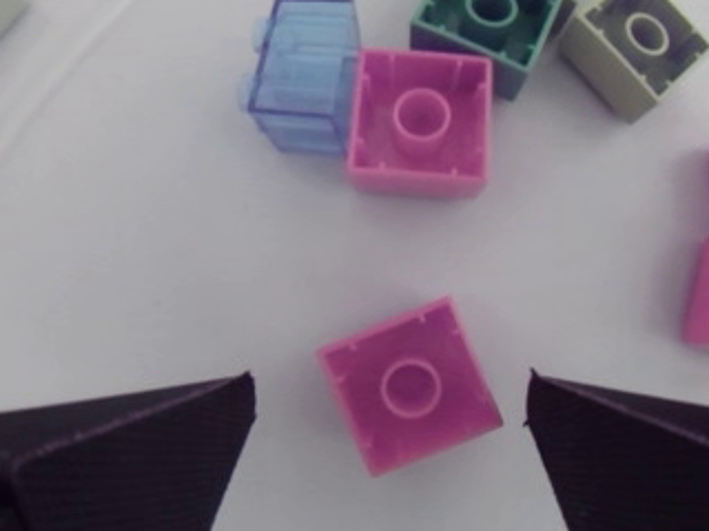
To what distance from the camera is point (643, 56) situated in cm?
10.9

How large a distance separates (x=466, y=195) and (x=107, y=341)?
11.0cm

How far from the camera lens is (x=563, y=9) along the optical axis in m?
0.117

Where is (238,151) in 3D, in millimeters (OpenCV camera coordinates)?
(-33, -32, 135)

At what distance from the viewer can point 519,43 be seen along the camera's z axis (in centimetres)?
11.7

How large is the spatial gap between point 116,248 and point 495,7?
0.126 meters

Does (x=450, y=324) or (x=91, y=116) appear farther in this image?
(x=91, y=116)

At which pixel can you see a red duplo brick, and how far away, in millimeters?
(410, 383), 111 millimeters

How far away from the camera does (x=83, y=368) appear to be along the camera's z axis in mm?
135

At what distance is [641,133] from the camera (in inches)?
4.94

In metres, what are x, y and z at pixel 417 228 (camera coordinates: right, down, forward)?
(0.016, -0.009, 0.129)

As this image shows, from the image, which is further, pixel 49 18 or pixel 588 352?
pixel 49 18

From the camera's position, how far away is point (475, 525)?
123 mm

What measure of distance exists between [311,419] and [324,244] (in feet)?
0.152

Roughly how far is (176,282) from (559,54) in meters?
0.128

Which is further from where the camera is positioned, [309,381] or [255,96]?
[309,381]

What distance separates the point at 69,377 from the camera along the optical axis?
0.136 metres

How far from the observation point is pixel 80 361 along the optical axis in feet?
0.445
